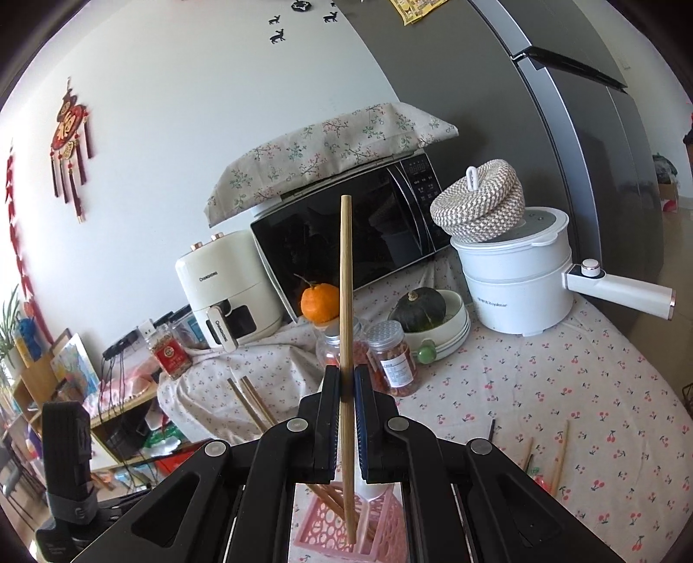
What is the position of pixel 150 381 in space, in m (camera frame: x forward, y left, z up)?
(0.694, 0.671, -0.259)

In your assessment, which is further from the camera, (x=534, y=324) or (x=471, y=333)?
(x=471, y=333)

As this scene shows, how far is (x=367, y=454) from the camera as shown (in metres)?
0.07

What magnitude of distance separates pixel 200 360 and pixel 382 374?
0.54m

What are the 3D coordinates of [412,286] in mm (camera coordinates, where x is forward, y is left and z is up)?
(676, -166, 48)

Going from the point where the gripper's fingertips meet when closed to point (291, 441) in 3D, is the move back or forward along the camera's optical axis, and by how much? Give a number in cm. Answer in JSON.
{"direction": "back", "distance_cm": 5.7}

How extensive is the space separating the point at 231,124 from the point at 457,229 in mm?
856

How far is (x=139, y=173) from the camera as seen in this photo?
0.68m

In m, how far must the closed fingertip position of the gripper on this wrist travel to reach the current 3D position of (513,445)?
0.27

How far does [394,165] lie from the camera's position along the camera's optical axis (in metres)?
0.54

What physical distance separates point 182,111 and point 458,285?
3.742ft

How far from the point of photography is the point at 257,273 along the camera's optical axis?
2.190 ft

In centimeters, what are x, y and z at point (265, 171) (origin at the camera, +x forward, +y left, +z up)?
(48.1, 17.0, 27.4)

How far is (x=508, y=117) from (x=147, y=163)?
1.15 meters

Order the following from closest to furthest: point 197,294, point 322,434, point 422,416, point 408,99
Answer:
point 322,434, point 422,416, point 197,294, point 408,99

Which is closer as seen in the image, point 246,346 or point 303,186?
point 303,186

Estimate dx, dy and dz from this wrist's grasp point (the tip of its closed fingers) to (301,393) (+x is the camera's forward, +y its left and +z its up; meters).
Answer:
(0.522, 0.122, -0.192)

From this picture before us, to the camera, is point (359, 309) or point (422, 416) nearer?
point (422, 416)

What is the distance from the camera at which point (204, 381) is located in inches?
24.41

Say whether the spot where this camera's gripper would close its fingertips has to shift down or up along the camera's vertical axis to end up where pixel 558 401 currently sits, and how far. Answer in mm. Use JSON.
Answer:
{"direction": "down", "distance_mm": 93}

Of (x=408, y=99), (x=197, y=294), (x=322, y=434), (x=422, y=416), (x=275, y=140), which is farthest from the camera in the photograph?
(x=408, y=99)

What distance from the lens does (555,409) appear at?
9.84 inches

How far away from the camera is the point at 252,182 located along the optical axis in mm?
475

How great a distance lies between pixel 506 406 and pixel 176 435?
2.917 ft

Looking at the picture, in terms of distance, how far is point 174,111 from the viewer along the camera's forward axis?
2.104 feet

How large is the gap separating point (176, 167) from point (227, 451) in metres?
1.03

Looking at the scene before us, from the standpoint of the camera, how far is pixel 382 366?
0.40 meters
